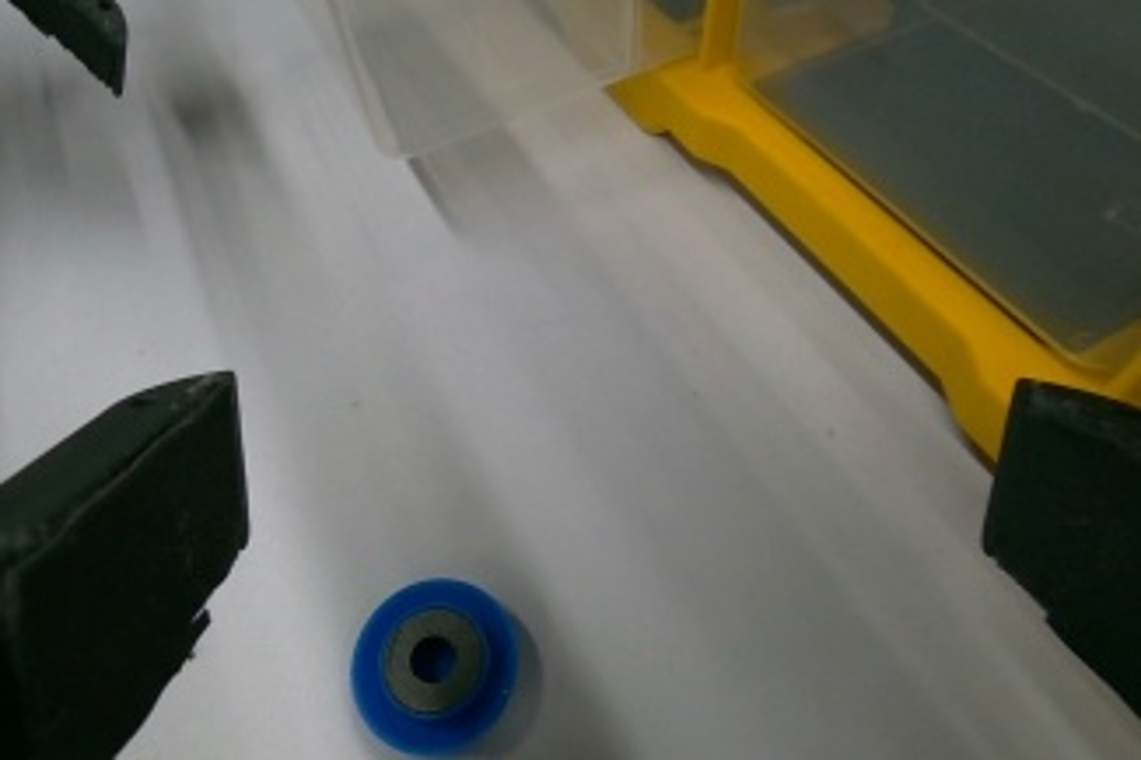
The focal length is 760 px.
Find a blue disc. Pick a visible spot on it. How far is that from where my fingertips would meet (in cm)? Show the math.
Where the fingertips would meet: pixel (597, 383), depth ≈ 11.2 cm
Blue disc: pixel (439, 642), depth ≈ 13.8 cm
Ahead = object depth − fingertip depth = 13.8 − 11.2 = 2.6 cm
Right of the fingertips ≈ -2.7 cm
Down from the fingertips ≈ 4.8 cm
Straight-line distance = √(ahead² + right² + down²) = √(2.6² + (-2.7)² + 4.8²) = 6.1 cm
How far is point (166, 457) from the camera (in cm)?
7.2
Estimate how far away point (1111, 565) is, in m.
0.074
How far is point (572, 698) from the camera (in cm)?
13.5
